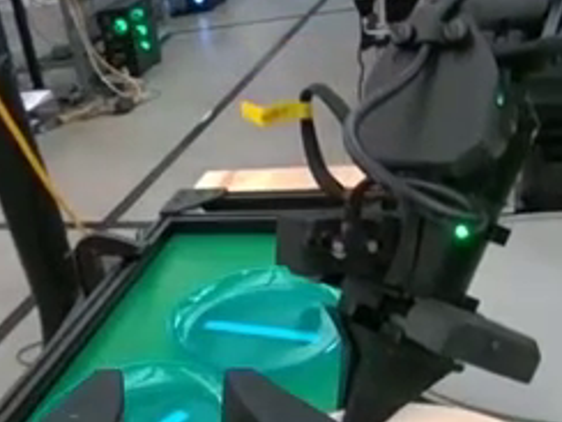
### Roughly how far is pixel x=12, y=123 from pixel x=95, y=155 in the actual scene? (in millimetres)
2727 mm

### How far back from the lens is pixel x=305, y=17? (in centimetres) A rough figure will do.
598 cm

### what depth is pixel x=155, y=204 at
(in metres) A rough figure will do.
3.30 m

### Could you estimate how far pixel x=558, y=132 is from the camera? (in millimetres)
706 mm

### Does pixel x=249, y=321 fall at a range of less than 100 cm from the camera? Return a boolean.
True

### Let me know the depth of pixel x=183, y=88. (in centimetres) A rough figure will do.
499 cm

